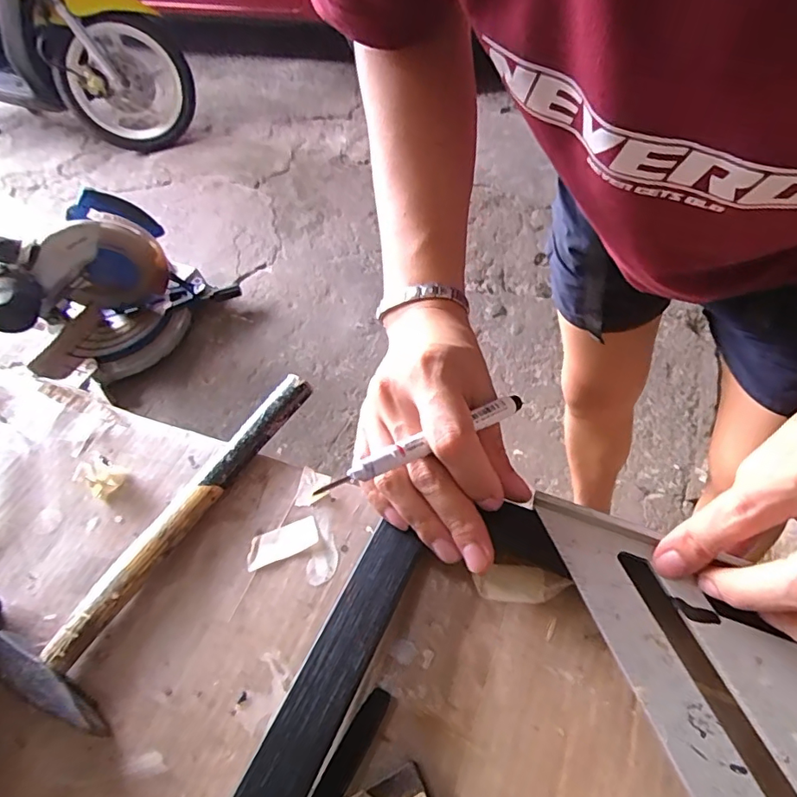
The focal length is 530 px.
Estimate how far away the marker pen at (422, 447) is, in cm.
25.1
